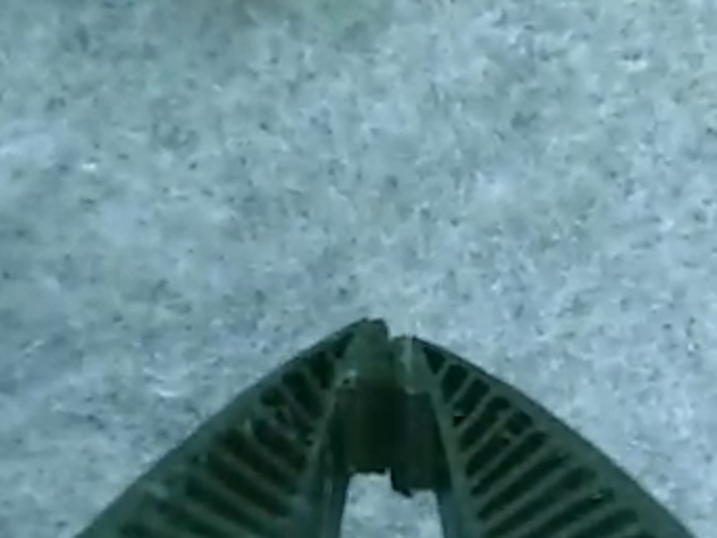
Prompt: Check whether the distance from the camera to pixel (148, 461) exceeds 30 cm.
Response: no

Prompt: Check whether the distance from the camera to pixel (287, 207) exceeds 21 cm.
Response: no

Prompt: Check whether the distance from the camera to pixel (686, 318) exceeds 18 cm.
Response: no

